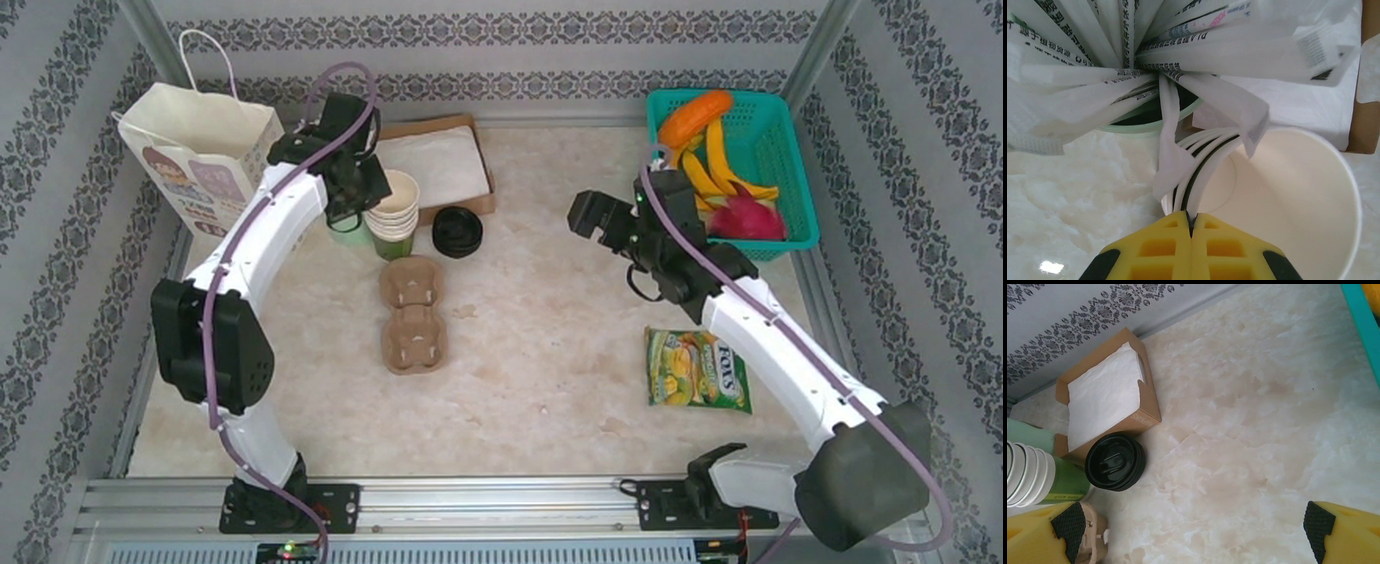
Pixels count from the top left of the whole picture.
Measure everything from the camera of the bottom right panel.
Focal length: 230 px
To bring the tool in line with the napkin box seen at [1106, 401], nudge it left.
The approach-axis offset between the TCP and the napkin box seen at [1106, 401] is 35 centimeters.
